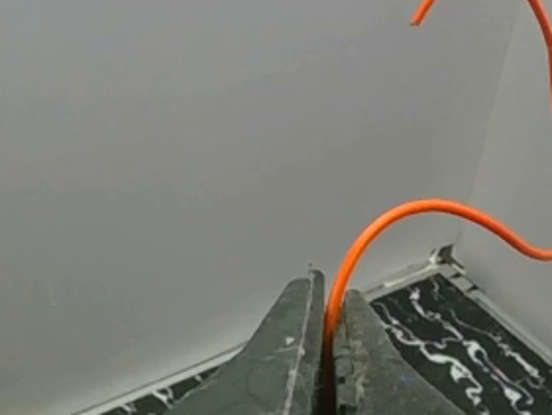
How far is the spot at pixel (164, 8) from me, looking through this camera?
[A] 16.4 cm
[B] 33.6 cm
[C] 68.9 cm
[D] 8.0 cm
C
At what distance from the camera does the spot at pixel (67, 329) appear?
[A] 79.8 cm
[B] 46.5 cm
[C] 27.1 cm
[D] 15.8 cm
A
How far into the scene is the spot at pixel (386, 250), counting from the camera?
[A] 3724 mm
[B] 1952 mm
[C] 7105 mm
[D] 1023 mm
D
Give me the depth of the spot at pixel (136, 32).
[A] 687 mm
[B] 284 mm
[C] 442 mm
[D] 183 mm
A
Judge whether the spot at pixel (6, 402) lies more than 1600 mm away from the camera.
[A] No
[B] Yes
A
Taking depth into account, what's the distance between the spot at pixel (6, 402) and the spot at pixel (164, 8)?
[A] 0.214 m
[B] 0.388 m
B
